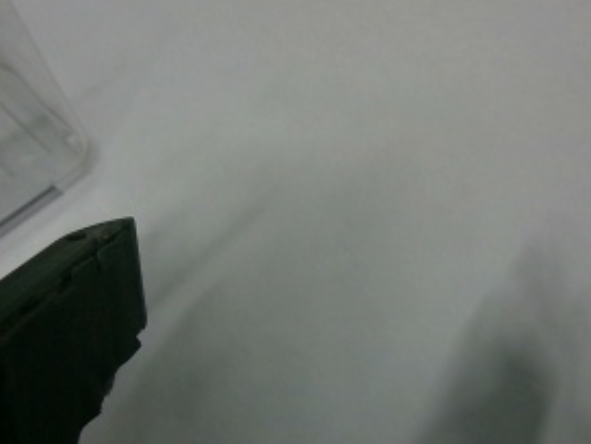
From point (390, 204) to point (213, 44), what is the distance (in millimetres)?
76

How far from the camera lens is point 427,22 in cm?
15.7

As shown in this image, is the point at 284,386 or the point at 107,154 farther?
the point at 107,154

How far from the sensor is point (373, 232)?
12.0 cm

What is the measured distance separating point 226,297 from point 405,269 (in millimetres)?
44

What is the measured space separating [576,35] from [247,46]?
114 mm

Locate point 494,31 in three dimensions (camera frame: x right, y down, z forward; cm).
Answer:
(6.8, -6.6, 15.6)

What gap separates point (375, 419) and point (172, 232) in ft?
0.212

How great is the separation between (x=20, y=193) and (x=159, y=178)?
34mm

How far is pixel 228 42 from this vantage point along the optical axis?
0.490 feet

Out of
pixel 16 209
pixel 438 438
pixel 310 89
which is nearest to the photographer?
pixel 438 438

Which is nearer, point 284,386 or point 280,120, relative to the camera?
point 284,386

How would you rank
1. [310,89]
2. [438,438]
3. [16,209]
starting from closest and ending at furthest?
[438,438] < [16,209] < [310,89]

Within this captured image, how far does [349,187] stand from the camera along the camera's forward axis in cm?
12.6

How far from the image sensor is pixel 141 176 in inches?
4.95

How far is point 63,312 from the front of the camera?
6.8 centimetres

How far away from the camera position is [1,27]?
149 millimetres

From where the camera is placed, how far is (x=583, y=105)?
0.468 ft

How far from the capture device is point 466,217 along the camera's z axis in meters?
0.123

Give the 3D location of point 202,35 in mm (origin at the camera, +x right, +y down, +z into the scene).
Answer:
(-29, -59, 150)

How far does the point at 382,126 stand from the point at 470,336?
6.4 centimetres

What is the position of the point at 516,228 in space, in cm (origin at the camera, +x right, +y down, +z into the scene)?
(5.9, 0.2, 12.2)

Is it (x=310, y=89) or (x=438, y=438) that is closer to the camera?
(x=438, y=438)
